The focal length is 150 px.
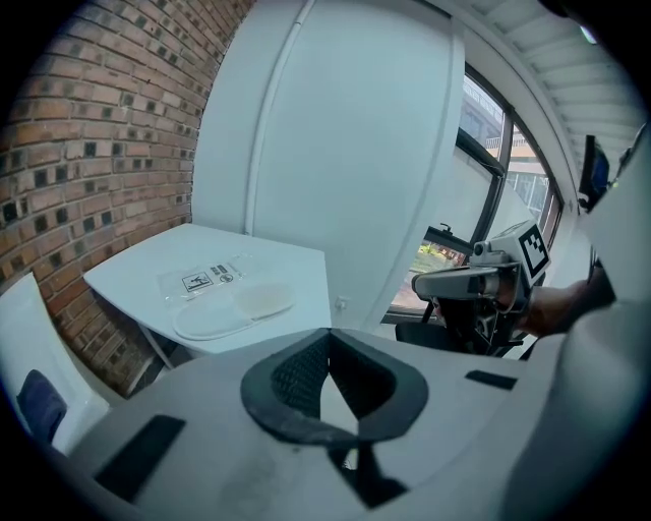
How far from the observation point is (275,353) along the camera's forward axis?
0.202 ft

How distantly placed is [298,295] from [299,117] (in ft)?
2.667

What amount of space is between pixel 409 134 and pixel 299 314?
977mm

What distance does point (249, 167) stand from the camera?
0.672 m

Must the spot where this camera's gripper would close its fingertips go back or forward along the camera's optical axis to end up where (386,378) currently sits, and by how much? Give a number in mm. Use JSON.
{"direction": "back", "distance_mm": 59}

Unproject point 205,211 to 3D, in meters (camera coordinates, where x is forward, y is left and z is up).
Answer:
(0.745, 0.710, 0.270)

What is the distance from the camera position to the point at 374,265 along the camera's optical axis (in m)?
0.926

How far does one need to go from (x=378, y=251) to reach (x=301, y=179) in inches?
23.28

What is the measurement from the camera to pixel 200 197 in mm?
713

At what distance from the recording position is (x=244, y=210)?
75.8 cm

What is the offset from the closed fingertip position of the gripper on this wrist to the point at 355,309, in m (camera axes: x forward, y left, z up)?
(0.957, -0.197, -0.329)

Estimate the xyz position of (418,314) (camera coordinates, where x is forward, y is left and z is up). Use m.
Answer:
(1.500, -1.013, -0.644)

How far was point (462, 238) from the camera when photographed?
1247mm

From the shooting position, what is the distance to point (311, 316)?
0.382 meters

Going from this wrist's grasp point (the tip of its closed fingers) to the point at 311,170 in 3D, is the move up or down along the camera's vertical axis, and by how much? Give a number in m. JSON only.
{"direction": "up", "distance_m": 0.484}

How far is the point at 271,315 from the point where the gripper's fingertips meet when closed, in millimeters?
292

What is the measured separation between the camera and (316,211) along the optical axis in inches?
30.93

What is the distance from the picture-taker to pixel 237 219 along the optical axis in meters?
0.775

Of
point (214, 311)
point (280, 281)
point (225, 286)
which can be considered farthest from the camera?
point (280, 281)

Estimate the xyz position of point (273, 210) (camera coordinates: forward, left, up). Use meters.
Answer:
(0.774, 0.287, 0.250)

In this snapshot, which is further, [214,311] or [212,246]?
[212,246]

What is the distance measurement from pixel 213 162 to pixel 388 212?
1.004 m

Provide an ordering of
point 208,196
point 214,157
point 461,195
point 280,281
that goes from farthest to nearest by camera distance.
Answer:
1. point 461,195
2. point 208,196
3. point 214,157
4. point 280,281

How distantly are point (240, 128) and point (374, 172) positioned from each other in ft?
2.404

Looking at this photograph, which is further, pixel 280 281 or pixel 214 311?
pixel 280 281

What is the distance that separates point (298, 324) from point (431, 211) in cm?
89.6

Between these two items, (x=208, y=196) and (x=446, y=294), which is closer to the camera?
(x=446, y=294)
